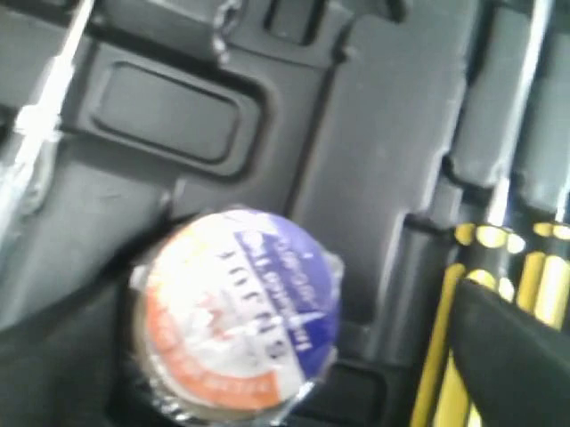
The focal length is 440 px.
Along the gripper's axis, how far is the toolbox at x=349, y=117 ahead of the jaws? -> 3.5 centimeters
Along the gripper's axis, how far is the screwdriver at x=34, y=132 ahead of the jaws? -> 1.9 centimeters
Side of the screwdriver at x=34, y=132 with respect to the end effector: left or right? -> left
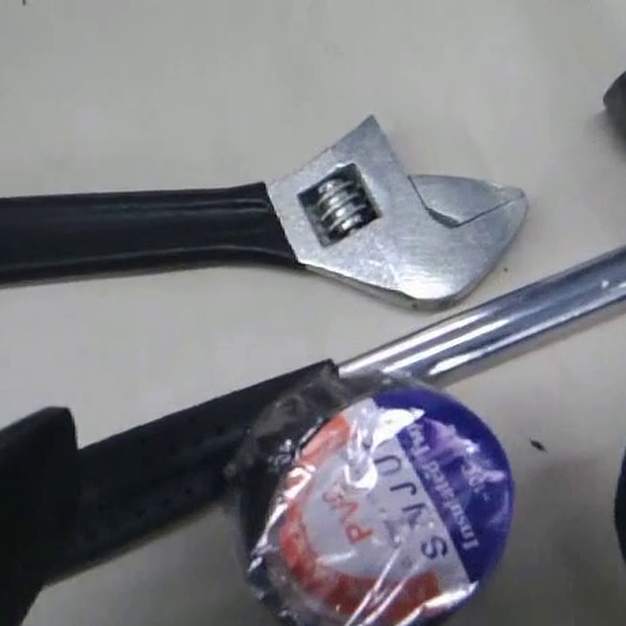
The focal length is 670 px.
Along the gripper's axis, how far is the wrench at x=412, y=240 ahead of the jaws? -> 6.2 centimeters
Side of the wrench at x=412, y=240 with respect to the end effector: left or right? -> right
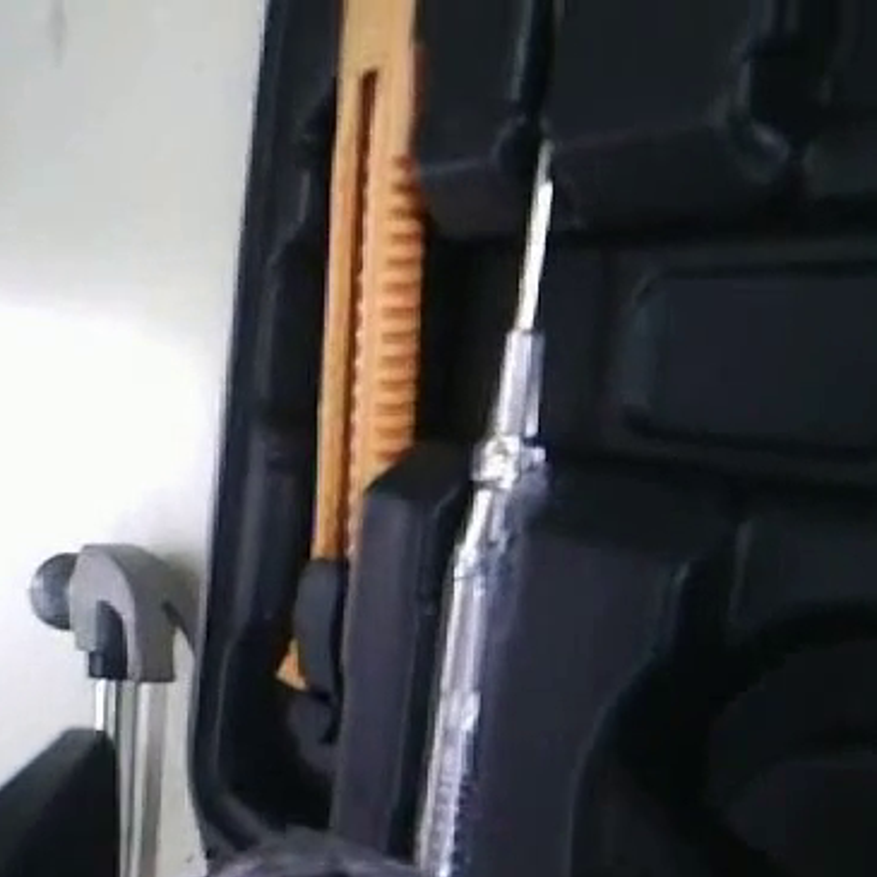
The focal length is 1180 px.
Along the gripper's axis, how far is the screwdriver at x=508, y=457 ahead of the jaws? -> 5.2 centimeters
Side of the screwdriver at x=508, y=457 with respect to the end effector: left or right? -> right
